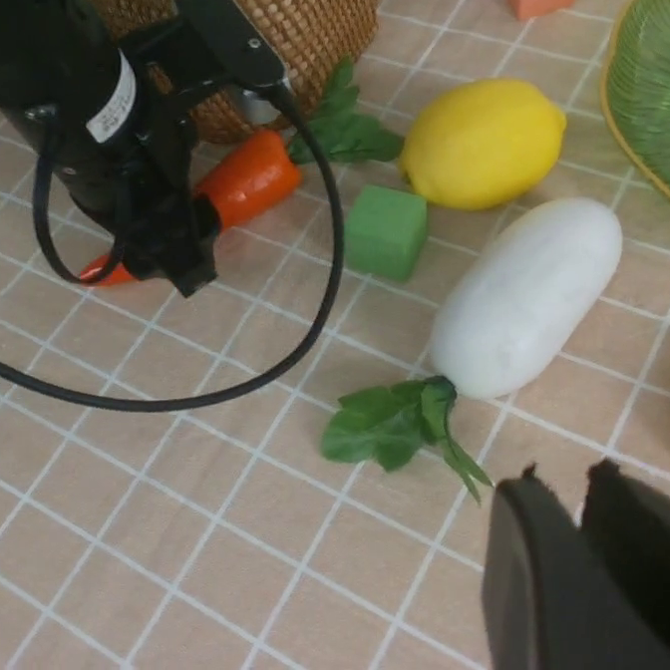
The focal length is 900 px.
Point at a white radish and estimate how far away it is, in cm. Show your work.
Position in the image: (517, 304)
Edges: (453, 383), (601, 204)
Apparent span = sqrt((601 - 453)^2 + (383 - 204)^2) = 232 px
Actual span ≈ 11.6 cm
Depth = focal length * actual span / apparent span = 900 * 11.6 / 232 = 45.0 cm
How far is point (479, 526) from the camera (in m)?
0.418
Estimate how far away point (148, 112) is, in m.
0.394
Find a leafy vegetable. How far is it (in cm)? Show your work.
Position in the image: (389, 422)
Edges: (406, 464), (430, 378)
Apparent span = sqrt((430 - 406)^2 + (464 - 378)^2) = 89 px
Actual span ≈ 4.3 cm
Depth = focal length * actual span / apparent span = 900 * 4.3 / 89 = 43.5 cm
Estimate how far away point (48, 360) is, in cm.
51.7
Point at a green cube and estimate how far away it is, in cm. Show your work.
Position in the image: (385, 227)
Edges: (375, 274), (394, 190)
Apparent span = sqrt((394 - 375)^2 + (274 - 190)^2) = 86 px
Actual span ≈ 4.7 cm
Depth = focal length * actual span / apparent span = 900 * 4.7 / 86 = 49.2 cm
